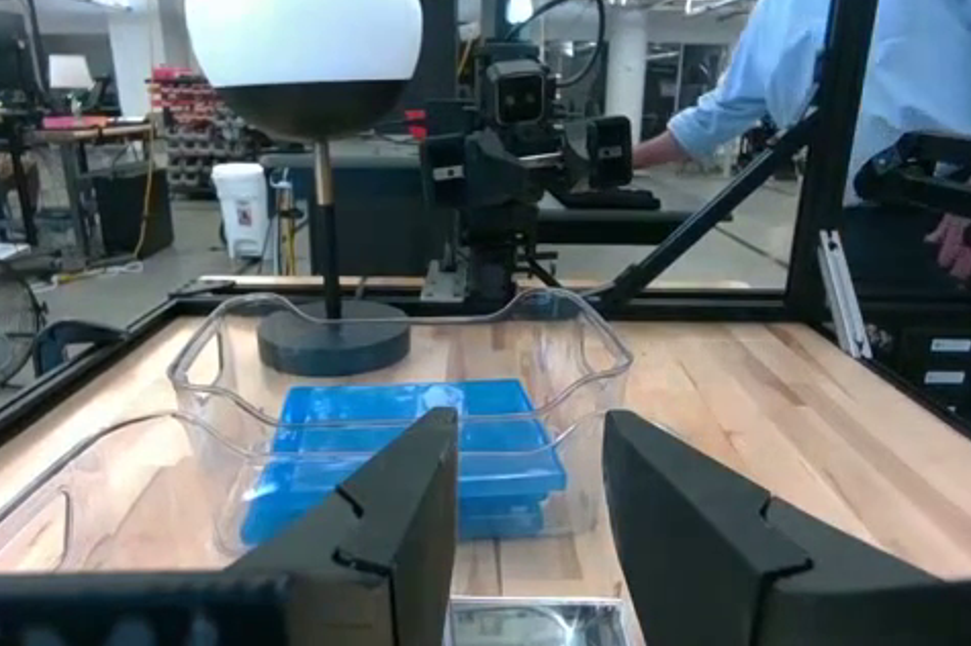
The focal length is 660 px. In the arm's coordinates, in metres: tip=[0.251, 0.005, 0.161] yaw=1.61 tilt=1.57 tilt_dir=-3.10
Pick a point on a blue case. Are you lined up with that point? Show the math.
Blue case: pixel (514, 497)
Spot straight below the gripper: below the picture
Offset right in the picture ≈ 0.010 m
Offset up in the picture ≈ 0.187 m
Picture right, in the arm's axes = (cos(yaw), sin(yaw)) = (cos(1.61), sin(1.61)) = (-0.039, 0.999)
Picture up, in the arm's axes = (-sin(yaw), cos(yaw)) = (-0.999, -0.039)
Move = offset right · picture right + offset up · picture up = 0.010 · (-0.039, 0.999) + 0.187 · (-0.999, -0.039) = (-0.187, 0.003) m
Goal = tip + move = (0.251, 0.005) + (-0.187, 0.003) = (0.064, 0.008) m
Distance to move = √((-0.187)² + 0.003²) = 0.187 m
Lined up (within 0.02 m)? 0.187 ≥ 0.02, so no
